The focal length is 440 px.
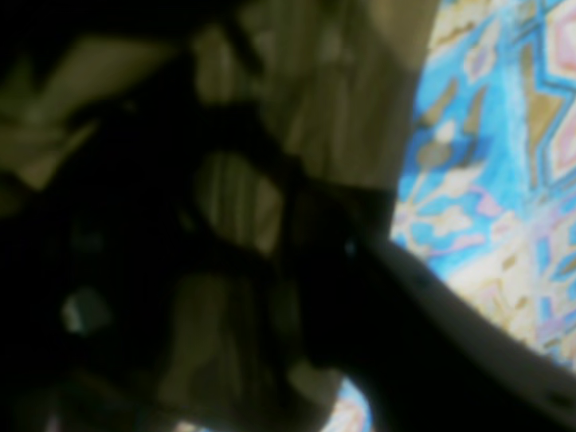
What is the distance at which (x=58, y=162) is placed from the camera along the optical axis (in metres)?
0.088

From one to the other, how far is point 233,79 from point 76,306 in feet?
0.218

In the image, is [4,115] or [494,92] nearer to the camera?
[4,115]

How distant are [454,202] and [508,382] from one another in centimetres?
11.8

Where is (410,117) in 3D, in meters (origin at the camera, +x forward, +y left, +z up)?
(0.134, -0.034, 0.028)

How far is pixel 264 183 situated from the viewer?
0.360 ft

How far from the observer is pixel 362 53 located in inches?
4.33

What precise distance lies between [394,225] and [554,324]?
0.137 meters

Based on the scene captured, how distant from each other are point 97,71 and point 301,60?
0.045 meters

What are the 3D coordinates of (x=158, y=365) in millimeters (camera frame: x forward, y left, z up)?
(120, 37, -43)

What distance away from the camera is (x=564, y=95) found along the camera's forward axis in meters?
0.167

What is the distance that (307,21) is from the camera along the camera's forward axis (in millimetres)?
100

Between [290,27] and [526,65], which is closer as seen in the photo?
[290,27]

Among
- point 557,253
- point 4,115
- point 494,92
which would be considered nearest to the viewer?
point 4,115

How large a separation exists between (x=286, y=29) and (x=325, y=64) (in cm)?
1.3

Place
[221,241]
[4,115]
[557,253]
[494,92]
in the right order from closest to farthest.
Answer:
[4,115] → [221,241] → [494,92] → [557,253]

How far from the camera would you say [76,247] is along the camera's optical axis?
0.097 m

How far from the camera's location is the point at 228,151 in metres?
0.103

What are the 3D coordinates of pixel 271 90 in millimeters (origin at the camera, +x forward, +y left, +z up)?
(102, 4, 29)

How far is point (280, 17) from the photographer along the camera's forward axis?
0.319 feet

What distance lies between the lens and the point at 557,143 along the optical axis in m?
0.178

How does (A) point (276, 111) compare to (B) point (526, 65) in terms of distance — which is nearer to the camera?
(A) point (276, 111)
